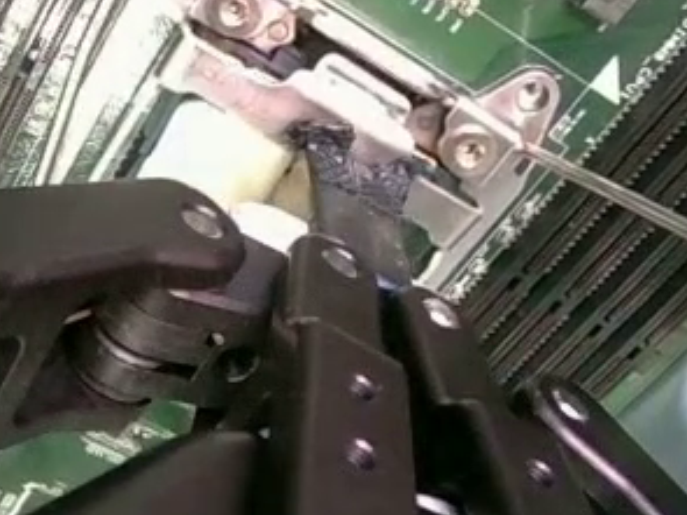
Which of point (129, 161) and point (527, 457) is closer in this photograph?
point (527, 457)

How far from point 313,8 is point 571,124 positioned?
5.1 centimetres

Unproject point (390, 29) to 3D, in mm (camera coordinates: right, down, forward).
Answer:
(7, -37, 152)

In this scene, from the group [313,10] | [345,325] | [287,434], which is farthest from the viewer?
[313,10]

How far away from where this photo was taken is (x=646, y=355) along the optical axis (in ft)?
0.625

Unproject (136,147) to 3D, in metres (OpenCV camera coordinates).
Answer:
(-0.036, -0.019, 0.157)

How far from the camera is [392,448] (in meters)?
0.087

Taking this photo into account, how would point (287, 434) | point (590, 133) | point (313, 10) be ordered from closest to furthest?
point (287, 434), point (313, 10), point (590, 133)

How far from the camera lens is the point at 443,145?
0.157 m

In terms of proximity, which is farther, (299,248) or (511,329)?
(511,329)

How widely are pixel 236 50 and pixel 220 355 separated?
5.8 centimetres

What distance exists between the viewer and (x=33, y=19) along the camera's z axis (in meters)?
0.146

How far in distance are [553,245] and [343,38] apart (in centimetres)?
5.6

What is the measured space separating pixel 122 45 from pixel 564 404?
8.8 cm

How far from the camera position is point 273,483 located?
0.257ft

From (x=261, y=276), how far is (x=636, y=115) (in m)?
0.080

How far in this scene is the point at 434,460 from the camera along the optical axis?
10.4cm

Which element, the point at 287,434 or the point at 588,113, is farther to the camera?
the point at 588,113

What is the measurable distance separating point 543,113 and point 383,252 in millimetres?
45

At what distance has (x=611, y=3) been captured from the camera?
0.146m

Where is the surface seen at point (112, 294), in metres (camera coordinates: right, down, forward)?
(-0.026, 0.004, 0.103)

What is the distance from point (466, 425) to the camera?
0.336 ft

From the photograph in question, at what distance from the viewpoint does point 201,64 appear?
0.484ft
